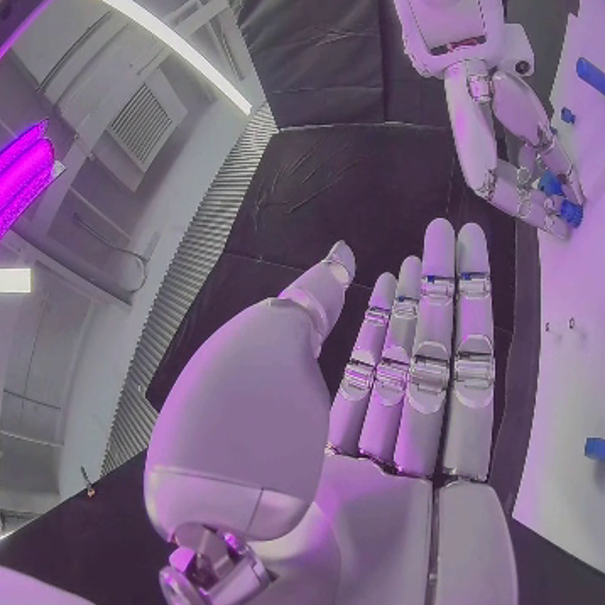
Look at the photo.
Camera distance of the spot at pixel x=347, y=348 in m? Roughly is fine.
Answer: 0.7
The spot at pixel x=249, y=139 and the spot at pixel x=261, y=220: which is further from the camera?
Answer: spot at pixel x=249, y=139
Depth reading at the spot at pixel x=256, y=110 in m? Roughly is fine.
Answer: 1.7
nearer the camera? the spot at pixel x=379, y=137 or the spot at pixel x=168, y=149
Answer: spot at pixel x=379, y=137
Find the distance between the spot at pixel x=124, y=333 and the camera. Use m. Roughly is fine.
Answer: 1.6
